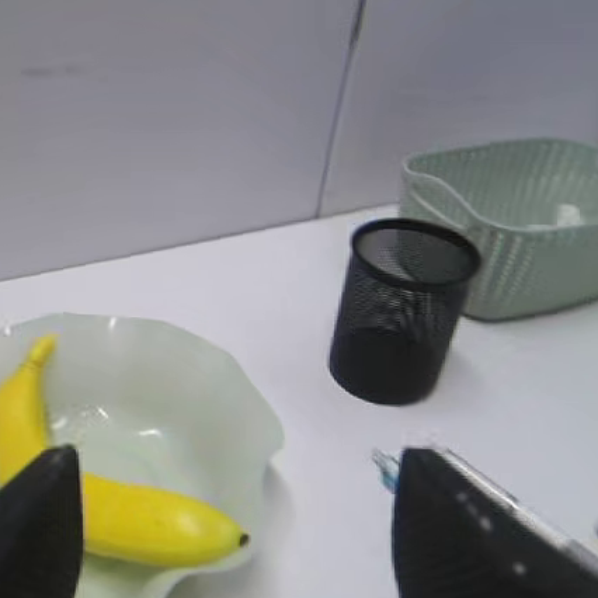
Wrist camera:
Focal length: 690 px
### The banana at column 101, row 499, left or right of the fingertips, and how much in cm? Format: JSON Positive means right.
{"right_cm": -6.1}

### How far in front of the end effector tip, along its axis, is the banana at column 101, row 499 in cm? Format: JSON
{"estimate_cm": 17.8}

